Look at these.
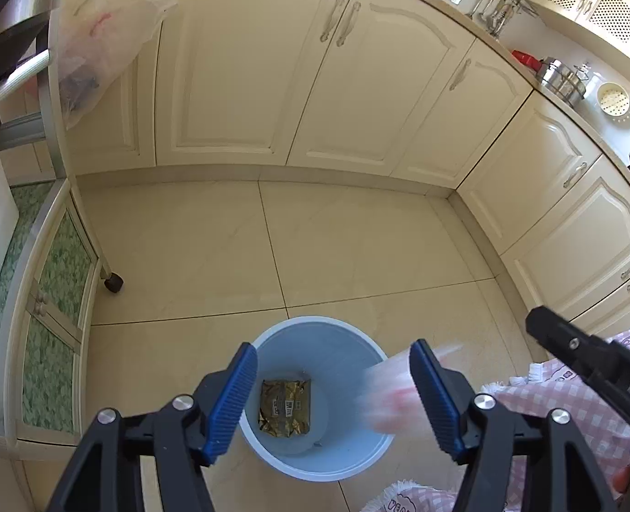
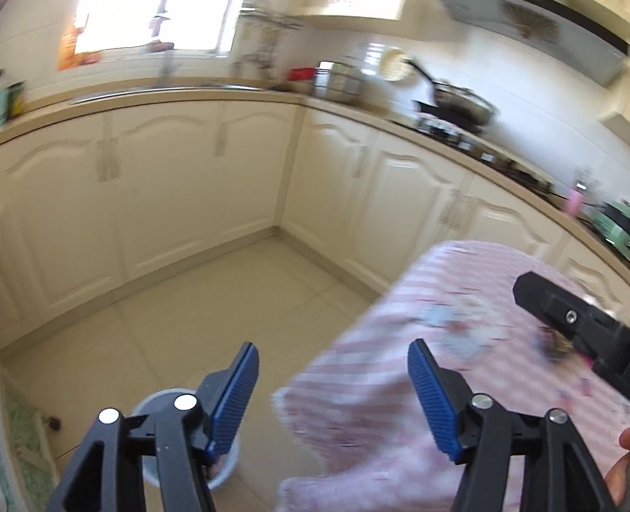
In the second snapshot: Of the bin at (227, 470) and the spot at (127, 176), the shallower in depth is the bin at (227, 470).
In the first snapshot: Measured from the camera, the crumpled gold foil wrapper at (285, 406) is 506 mm away.
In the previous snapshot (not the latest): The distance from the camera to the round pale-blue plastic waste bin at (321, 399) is 542 mm.
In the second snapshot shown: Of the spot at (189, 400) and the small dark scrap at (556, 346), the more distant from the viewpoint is the small dark scrap at (556, 346).
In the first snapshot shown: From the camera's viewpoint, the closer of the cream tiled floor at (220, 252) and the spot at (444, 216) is the cream tiled floor at (220, 252).
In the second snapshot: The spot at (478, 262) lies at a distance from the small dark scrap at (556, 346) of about 176 mm.
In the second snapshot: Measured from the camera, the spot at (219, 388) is 85 mm away.
